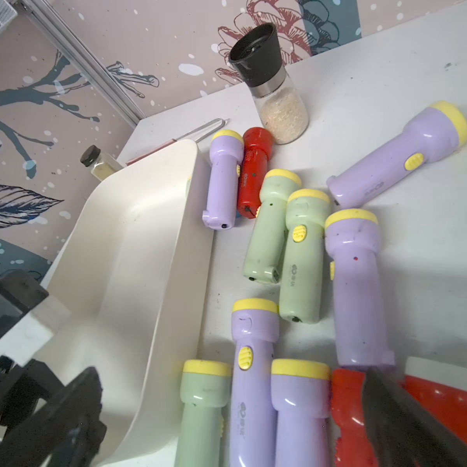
1. Per the end effector's camera, does it need to go up or down to point at the red flashlight at pixel (x=258, y=138)?
Options: up | down
up
2. Give me the depth of the red flashlight at pixel (x=258, y=138).
Options: 18.8 centimetres | 36.4 centimetres
36.4 centimetres
3. Relative to the gripper, is the red flashlight at pixel (x=258, y=138) on the left?
Options: Yes | No
No
